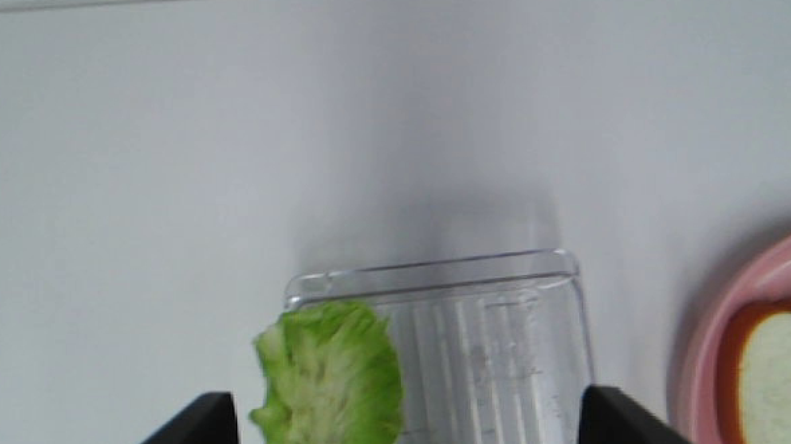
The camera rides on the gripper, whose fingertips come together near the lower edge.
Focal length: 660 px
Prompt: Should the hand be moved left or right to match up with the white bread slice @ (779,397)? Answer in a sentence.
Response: In the photo, the white bread slice @ (779,397) is found to the right of the gripper.

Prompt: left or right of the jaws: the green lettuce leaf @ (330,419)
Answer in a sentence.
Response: The green lettuce leaf @ (330,419) is positioned to the gripper's left.

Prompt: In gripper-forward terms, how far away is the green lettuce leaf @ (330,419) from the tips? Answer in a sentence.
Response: Moving straight along its axis, the tool tip reaches the level of the green lettuce leaf @ (330,419) after 0.158 meters.

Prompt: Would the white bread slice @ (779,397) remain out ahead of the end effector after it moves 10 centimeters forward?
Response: yes

